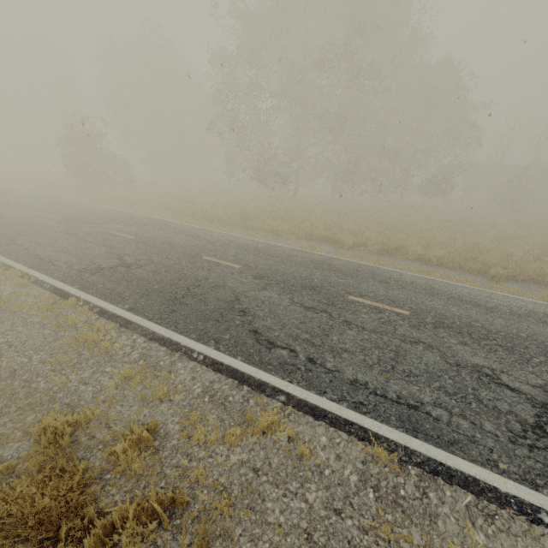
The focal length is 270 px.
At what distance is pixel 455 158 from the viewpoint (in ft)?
94.0

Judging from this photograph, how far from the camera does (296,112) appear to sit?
77.0ft

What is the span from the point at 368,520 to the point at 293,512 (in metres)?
0.81

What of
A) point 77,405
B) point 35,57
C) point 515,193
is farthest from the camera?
point 35,57

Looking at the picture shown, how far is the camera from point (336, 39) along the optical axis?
15594 millimetres

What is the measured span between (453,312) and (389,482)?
5137 millimetres

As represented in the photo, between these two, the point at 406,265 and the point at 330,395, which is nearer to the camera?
the point at 330,395

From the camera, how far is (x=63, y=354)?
4.92 metres

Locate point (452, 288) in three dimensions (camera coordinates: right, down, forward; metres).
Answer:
(5.62, 0.47, 8.63)

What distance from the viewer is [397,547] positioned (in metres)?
2.75

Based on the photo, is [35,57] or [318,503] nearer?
[318,503]

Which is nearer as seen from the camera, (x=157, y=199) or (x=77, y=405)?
(x=77, y=405)

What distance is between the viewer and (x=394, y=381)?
4.61 metres

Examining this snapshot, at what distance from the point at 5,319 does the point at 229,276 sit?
16.2ft

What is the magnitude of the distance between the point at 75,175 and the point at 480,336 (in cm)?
2808

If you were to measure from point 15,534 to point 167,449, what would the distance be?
1.41 metres

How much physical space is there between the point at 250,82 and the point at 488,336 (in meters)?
22.1

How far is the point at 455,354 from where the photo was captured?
5367 mm

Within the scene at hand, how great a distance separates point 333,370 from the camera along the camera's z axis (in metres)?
4.77

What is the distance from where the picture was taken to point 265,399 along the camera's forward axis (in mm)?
4273

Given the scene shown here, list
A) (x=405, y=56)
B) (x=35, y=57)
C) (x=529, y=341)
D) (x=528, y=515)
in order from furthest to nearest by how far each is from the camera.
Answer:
1. (x=35, y=57)
2. (x=405, y=56)
3. (x=529, y=341)
4. (x=528, y=515)
